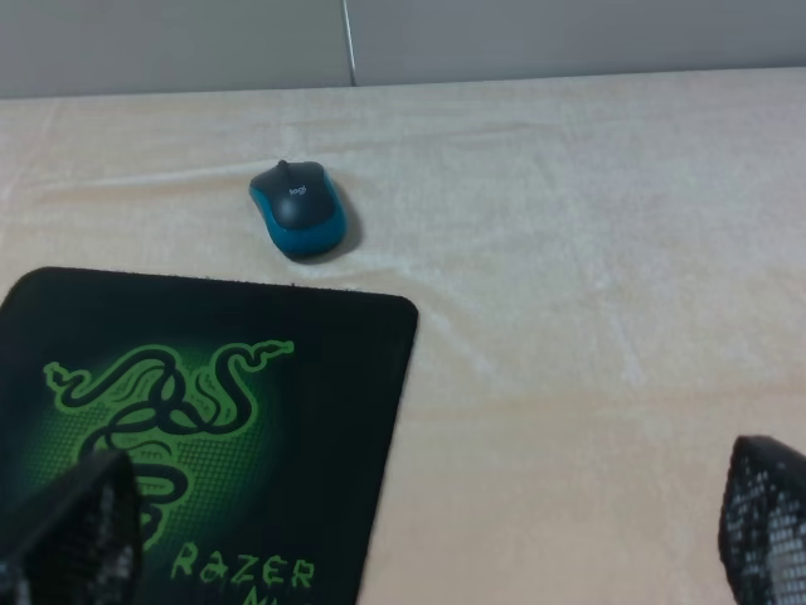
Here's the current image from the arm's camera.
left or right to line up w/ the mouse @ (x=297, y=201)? left
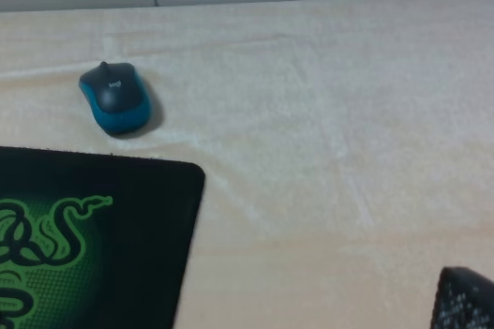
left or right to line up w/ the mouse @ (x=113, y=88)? left
